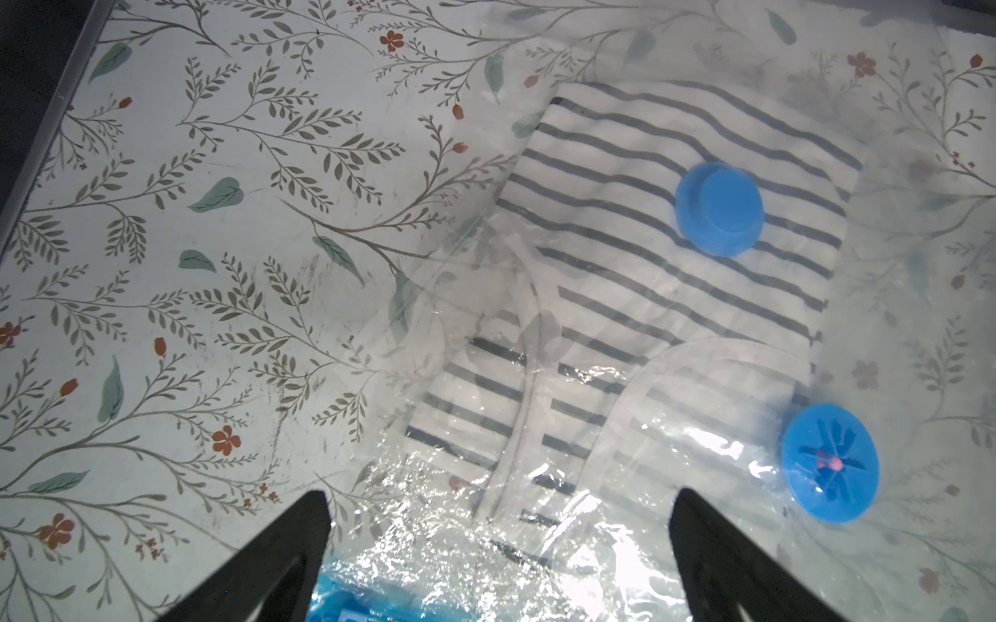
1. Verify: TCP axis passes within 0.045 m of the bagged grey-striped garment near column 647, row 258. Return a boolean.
false
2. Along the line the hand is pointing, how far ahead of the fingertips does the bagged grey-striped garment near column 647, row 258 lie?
13.5 cm forward.
